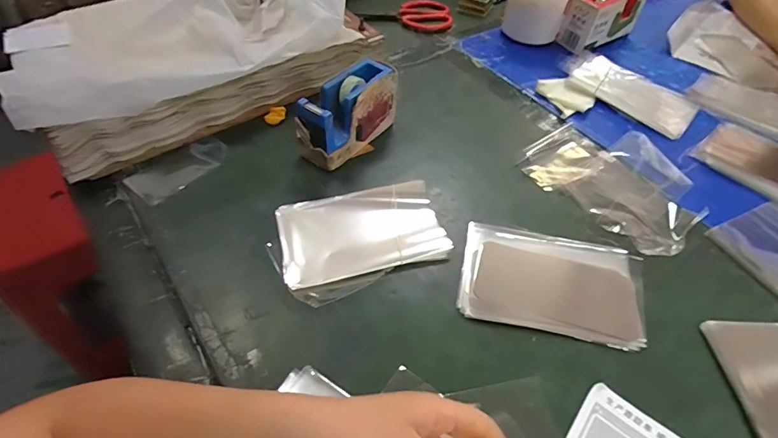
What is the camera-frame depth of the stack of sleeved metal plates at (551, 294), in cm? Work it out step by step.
Edge pixels: (461, 269), (643, 303)
Real size parallel to the image plane: about 18.8 cm
Apparent size = sqrt((643 - 461)^2 + (303 - 269)^2) = 185 px
Focal length: about 440 px
Depth = focal length * real size / apparent size = 440 * 18.8 / 185 = 44.7 cm
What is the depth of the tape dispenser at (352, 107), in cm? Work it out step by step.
Edge pixels: (298, 146), (397, 82)
Real size parallel to the image plane: about 14.6 cm
Apparent size = sqrt((397 - 298)^2 + (146 - 82)^2) = 118 px
Depth = focal length * real size / apparent size = 440 * 14.6 / 118 = 54.4 cm
